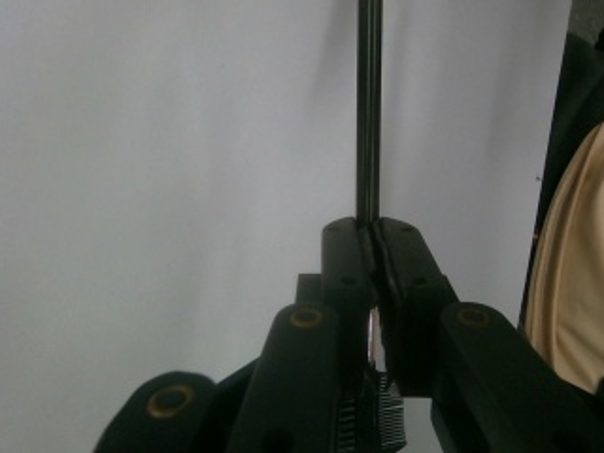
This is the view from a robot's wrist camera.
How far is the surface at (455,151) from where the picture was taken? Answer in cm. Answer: 20.0 cm.
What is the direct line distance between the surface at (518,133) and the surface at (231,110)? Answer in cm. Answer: 14.5 cm.
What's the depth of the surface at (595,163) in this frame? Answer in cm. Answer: 24.0 cm.
